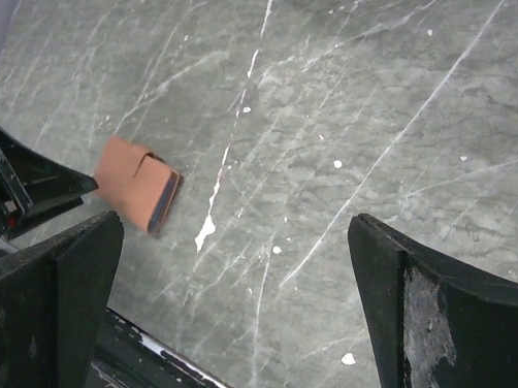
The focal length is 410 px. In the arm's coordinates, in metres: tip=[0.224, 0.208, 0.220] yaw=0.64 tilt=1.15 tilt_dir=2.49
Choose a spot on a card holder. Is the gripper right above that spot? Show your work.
Card holder: at (137, 184)
Spot straight below the gripper: (381, 234)
Gap right in the picture ~ -0.250 m
Gap up in the picture ~ 0.056 m
Picture right, in the arm's axes = (cos(yaw), sin(yaw)) = (cos(0.64), sin(0.64)) = (0.802, 0.597)
Picture up, in the arm's axes = (-sin(yaw), cos(yaw)) = (-0.597, 0.802)
Move = gap right * picture right + gap up * picture up = -0.250 * (0.802, 0.597) + 0.056 * (-0.597, 0.802) = (-0.234, -0.104) m
Target = tip + move = (0.224, 0.208) + (-0.234, -0.104) = (-0.010, 0.104) m
Length of the move = sqrt((-0.234)**2 + (-0.104)**2) = 0.256 m
Lined up (within 0.02 m)? 0.256 >= 0.02, so no
